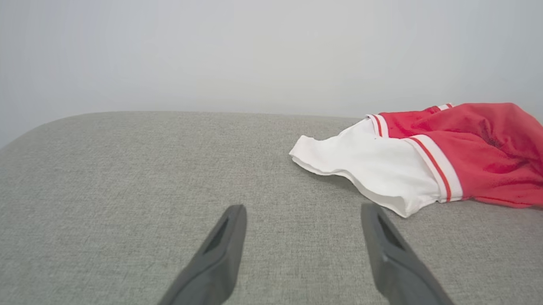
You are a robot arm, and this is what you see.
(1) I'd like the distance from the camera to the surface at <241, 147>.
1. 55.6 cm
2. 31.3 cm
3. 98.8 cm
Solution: 2. 31.3 cm
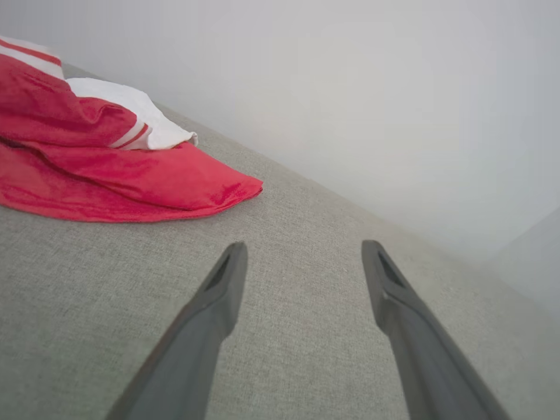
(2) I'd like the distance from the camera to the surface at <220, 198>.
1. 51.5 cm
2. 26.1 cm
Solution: 2. 26.1 cm
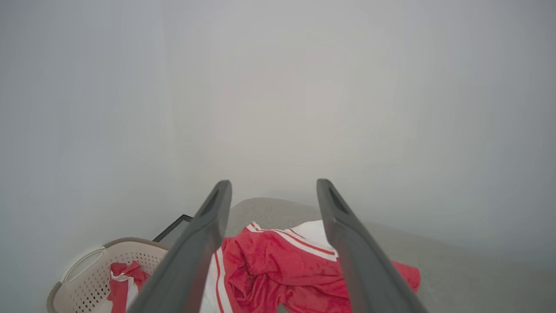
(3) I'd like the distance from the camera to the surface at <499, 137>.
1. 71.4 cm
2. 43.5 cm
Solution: 2. 43.5 cm
